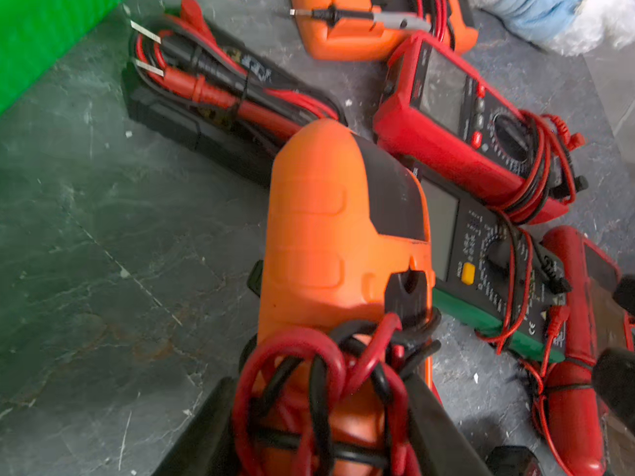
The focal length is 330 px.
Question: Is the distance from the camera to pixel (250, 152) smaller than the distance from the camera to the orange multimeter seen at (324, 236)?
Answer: no

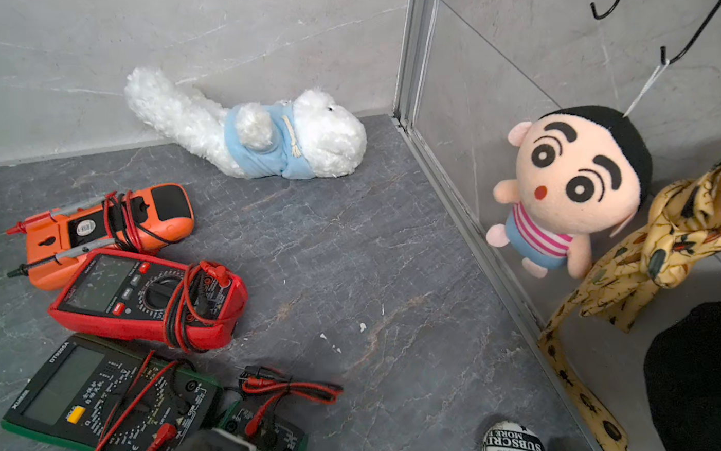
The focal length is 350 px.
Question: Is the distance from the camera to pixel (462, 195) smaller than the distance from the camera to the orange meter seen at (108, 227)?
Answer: no

